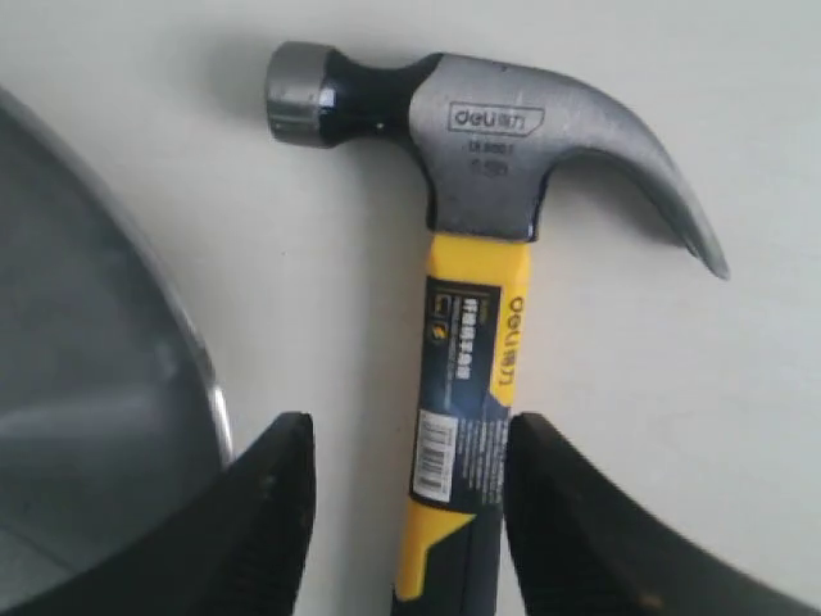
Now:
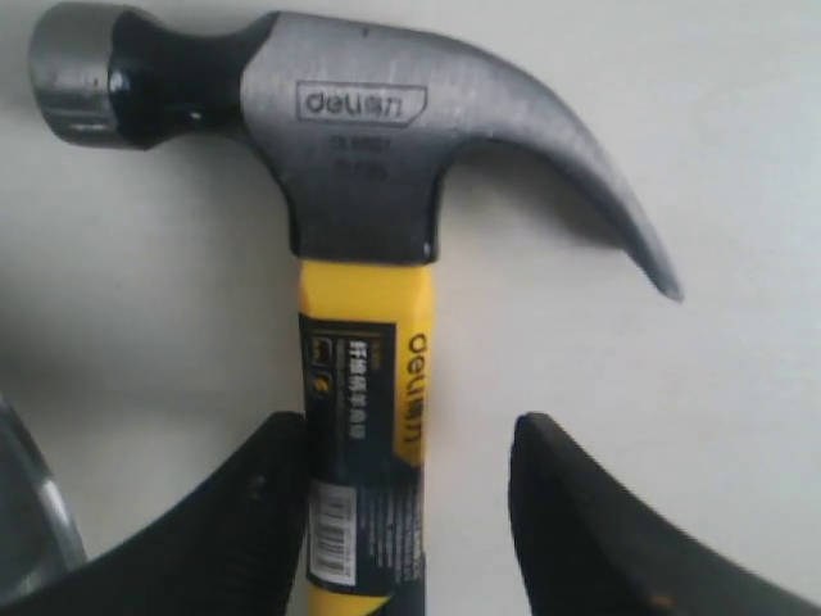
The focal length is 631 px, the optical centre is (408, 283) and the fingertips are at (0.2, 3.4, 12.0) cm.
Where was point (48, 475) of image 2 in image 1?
[217, 383]
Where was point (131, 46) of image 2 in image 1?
[337, 74]
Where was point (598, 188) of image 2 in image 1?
[665, 187]
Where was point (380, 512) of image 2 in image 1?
[474, 441]
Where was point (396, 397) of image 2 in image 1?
[496, 346]
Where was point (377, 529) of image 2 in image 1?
[471, 455]
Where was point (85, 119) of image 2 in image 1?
[296, 124]
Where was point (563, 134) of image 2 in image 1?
[643, 147]
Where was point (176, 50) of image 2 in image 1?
[367, 78]
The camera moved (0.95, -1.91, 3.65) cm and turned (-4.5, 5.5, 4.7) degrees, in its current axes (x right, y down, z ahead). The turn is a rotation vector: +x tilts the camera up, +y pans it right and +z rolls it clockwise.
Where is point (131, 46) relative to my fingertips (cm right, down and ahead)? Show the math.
Match in image 1: (337, 74)
Lens distortion: small
Corrected for the turn = (337, 74) rotated by (4.5, -5.5, -4.7) degrees = (252, 23)
Parallax in x = 252 - 131 = 121 px
Pixels from centre = 252 - 408 = -156 px
Depth = (focal length × move right - pixels from centre × move ahead) / parallax = (631 × 0.95 - (-156) × 3.65) / 121 = (599.45 - (-569.4)) / 121 = 1168.85 / 121 = 9.7 cm
Right of the camera = (x - centre x) × depth / focal length = (131 - 408) × 9.7 / 631 = -4.3 cm
Down from the camera = (y - centre y) × depth / focal length = (46 - 283) × 9.7 / 631 = -3.6 cm
Offset = (right, down, depth) - fingertips = (-4.3, -3.6, 9.7) - (0.2, 3.4, 12.0) = (-4.5, -7.0, -2.3) cm
Between the fingers? no
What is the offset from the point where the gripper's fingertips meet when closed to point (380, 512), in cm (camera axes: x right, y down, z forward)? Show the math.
Match in image 1: (474, 441)
Lens distortion: small
Corrected for the turn = (474, 441) rotated by (4.5, -5.5, -4.7) degrees = (423, 385)
Parallax in y = 385 - 512 = -127 px
Pixels from centre = 385 - 283 = 102 px
Depth = (focal length × move down - pixels from centre × move ahead) / parallax = (631 × (-1.91) - 102 × 3.65) / (-127) = (-1205.21 - 372.3) / (-127) = -1577.51 / (-127) = 12.4 cm
Right of the camera = (x - centre x) × depth / focal length = (380 - 408) × 12.4 / 631 = -0.6 cm
Down from the camera = (y - centre y) × depth / focal length = (512 - 283) × 12.4 / 631 = 4.5 cm
Offset = (right, down, depth) - fingertips = (-0.6, 4.5, 12.4) - (0.2, 3.4, 12.0) = (-0.8, 1.1, 0.4) cm
Between the fingers? maybe
